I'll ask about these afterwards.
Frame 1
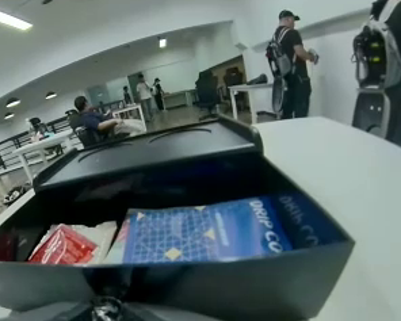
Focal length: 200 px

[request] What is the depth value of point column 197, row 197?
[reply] 0.7 feet
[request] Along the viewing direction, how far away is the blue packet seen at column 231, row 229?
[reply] 0.5 feet
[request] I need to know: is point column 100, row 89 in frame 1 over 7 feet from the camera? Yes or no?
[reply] yes
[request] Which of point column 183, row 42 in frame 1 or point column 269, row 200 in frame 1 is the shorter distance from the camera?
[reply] point column 269, row 200 in frame 1
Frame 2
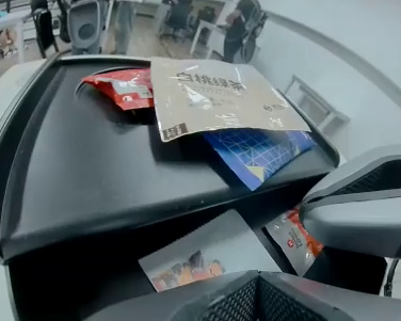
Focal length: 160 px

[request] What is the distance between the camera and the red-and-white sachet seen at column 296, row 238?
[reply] 0.4 feet
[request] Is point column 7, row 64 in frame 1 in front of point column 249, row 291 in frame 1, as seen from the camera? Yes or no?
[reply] no
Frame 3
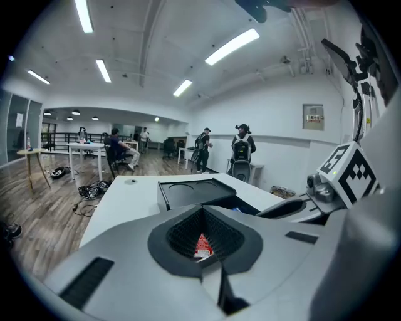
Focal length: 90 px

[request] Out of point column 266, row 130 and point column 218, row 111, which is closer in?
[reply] point column 266, row 130
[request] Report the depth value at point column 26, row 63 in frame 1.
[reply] 10.5 feet
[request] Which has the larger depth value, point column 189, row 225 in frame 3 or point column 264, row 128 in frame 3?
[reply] point column 264, row 128 in frame 3
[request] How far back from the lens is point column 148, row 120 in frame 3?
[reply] 14.5 feet
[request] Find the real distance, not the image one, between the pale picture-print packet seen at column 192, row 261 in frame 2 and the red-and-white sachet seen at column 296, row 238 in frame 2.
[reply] 0.3 feet
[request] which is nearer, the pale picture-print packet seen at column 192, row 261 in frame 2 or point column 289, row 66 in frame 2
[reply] the pale picture-print packet seen at column 192, row 261 in frame 2
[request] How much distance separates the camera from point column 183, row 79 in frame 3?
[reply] 9.2 feet
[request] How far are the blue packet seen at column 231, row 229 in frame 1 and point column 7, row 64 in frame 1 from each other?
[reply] 17.6 feet
